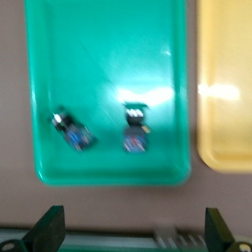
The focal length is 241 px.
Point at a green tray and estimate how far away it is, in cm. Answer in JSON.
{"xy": [108, 32], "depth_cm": 39.6}
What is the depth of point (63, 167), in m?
0.41
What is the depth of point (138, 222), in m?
0.41
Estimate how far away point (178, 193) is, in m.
0.41
